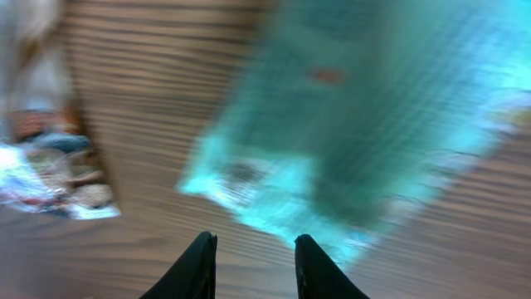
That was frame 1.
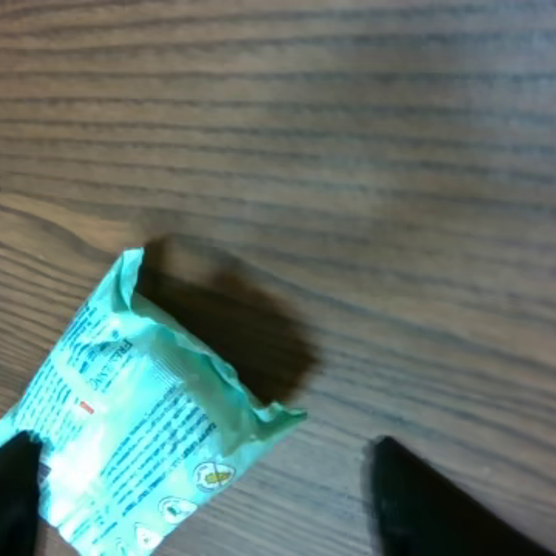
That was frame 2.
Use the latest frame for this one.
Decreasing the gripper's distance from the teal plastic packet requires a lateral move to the left.
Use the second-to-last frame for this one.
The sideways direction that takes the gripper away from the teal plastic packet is left.
